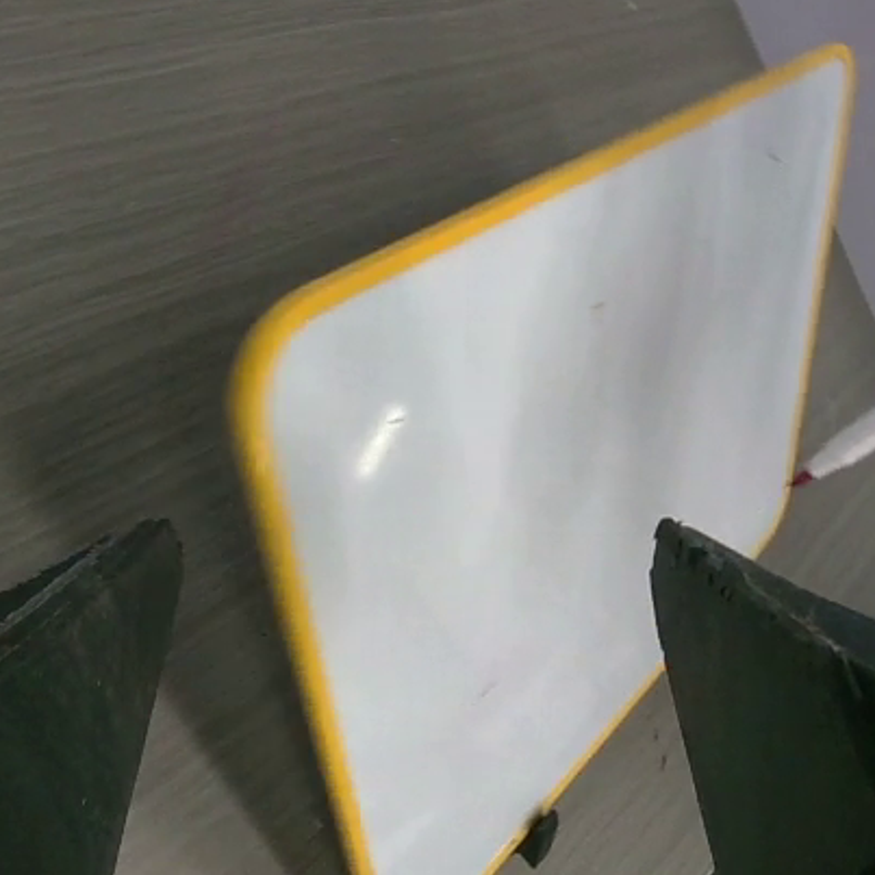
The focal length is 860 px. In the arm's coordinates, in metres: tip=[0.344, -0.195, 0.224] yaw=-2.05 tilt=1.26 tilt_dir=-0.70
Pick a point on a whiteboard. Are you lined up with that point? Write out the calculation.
Whiteboard: at (561, 450)
Spot straight below the gripper: (103, 625)
Error right in the image ≈ 0.111 m
Error up in the image ≈ 0.053 m
Image right, in the arm's axes = (cos(yaw), sin(yaw)) = (cos(-2.05), sin(-2.05)) = (-0.461, -0.887)
Image up, in the arm's axes = (-sin(yaw), cos(yaw)) = (0.887, -0.461)
Move = error right · image right + error up · image up = 0.111 · (-0.461, -0.887) + 0.053 · (0.887, -0.461) = (-0.004, -0.123) m
Goal = tip + move = (0.344, -0.195) + (-0.004, -0.123) = (0.340, -0.318) m
Distance to move = √((-0.004)² + (-0.123)²) = 0.123 m
Lined up (within 0.02 m)? 0.123 ≥ 0.02, so no
